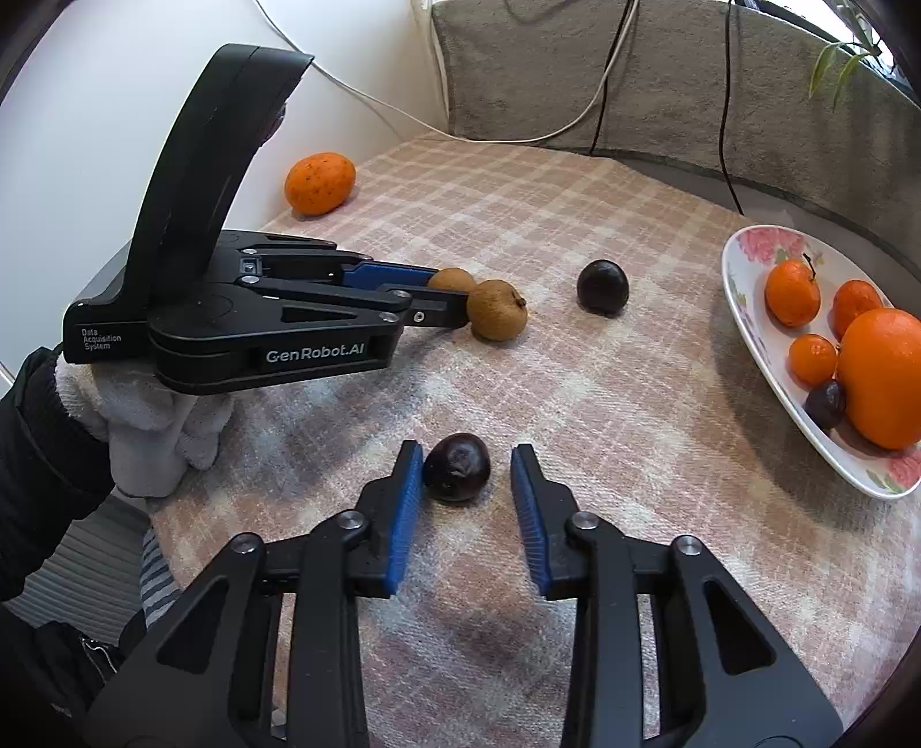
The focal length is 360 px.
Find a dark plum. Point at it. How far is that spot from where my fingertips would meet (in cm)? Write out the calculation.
Where the fingertips would meet: pixel (465, 460), depth: about 12.9 cm
Dark plum: pixel (457, 468), depth: about 11.0 cm
Ahead = object depth - fingertip depth = 11.0 - 12.9 = -1.9 cm
Right of the fingertips: about -0.3 cm
Down from the fingertips: about -0.3 cm
Distance = sqrt(ahead^2 + right^2 + down^2) = sqrt((-1.9)^2 + (-0.3)^2 + (-0.3)^2) = 1.9 cm
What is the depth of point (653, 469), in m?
0.12
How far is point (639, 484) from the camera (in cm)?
11.4
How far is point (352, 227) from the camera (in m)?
0.27
